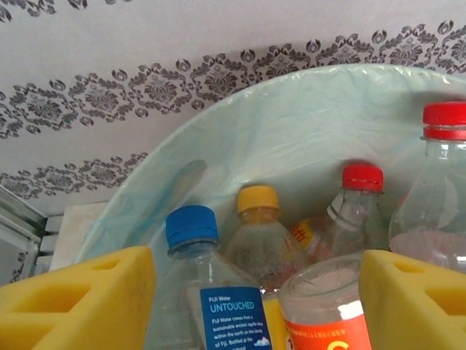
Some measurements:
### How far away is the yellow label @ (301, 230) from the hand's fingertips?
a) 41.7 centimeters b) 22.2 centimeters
b)

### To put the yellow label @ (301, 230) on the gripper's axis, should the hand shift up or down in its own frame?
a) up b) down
b)

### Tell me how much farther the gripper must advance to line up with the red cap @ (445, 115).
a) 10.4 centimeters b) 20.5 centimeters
a)

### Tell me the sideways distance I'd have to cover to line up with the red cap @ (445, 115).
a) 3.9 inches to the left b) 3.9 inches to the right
b)

